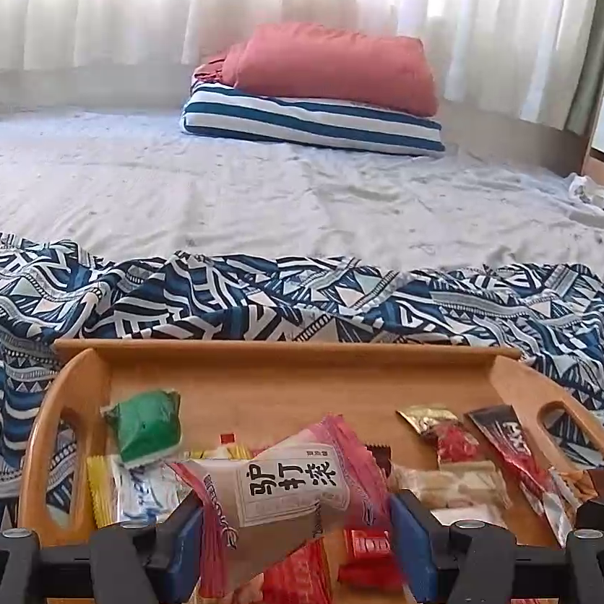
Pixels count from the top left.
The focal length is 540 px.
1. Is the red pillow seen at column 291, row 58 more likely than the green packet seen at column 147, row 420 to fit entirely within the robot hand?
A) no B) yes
A
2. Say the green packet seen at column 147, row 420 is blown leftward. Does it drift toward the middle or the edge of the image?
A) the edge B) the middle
A
